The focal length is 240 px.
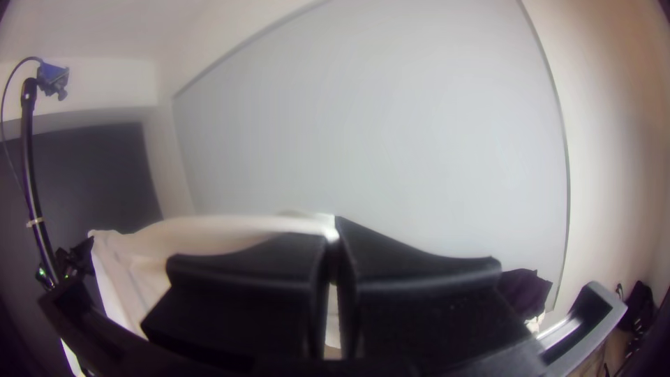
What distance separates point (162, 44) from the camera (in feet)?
3.624

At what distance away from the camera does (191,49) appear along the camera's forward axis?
1.027 metres

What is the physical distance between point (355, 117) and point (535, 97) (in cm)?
64.0

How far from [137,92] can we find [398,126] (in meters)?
1.632

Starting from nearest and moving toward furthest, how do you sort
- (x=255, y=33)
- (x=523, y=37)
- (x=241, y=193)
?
1. (x=523, y=37)
2. (x=255, y=33)
3. (x=241, y=193)

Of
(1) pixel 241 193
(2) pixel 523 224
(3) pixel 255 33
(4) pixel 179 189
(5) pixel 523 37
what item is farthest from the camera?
(4) pixel 179 189

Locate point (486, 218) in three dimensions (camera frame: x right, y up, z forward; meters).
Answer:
(0.519, -0.202, 0.689)

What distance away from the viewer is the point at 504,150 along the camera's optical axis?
63.7cm

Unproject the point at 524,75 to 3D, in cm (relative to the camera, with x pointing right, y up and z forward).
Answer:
(61.8, 27.6, 56.7)

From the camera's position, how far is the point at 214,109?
101.1 centimetres

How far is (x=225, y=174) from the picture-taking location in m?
1.047

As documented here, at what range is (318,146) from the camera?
859mm

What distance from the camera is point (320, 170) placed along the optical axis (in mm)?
872

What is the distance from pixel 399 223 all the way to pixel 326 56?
0.641 meters

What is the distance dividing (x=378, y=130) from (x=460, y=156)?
28.4 centimetres

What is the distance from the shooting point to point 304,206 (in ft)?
3.027

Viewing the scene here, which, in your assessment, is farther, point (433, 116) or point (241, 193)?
point (241, 193)

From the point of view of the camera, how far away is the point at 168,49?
1.103 meters

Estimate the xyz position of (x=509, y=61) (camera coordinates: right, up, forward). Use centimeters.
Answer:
(56.2, 31.9, 57.8)

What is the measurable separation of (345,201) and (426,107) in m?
0.433

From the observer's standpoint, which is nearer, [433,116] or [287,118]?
[433,116]

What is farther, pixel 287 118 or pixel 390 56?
pixel 287 118

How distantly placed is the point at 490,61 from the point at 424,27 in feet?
0.800
